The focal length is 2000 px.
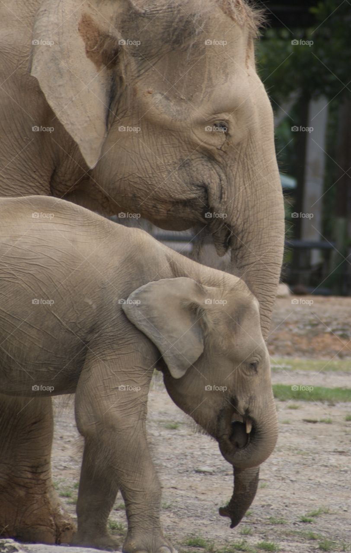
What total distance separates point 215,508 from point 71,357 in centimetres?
195

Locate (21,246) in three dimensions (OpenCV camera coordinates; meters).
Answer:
(-0.53, -0.10, 6.86)

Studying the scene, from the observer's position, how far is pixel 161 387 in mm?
14102

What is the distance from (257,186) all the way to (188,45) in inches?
25.7

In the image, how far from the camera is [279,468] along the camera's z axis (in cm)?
1017

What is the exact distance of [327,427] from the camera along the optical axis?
12180 mm

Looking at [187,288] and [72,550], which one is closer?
[72,550]

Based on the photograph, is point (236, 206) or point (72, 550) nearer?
point (72, 550)

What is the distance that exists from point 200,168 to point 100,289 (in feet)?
4.93

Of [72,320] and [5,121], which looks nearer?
[72,320]

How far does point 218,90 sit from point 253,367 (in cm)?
154

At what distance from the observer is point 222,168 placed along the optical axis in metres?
8.35

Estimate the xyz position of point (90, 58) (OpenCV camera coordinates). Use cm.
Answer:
(-35, -89, 821)

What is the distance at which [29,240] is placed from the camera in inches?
271

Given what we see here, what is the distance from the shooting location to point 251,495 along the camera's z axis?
7551 mm

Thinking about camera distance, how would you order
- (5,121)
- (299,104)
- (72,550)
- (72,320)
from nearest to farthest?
(72,550)
(72,320)
(5,121)
(299,104)

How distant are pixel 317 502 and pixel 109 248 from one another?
2414mm

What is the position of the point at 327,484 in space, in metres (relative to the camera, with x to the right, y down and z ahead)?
(0.73, 1.00, 9.62)

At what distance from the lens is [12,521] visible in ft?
27.7

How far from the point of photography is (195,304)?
7.05m

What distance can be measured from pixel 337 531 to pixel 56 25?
92.0 inches

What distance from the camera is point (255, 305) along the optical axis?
7.21 metres

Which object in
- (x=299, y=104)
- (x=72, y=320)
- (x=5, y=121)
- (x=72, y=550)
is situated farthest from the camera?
(x=299, y=104)
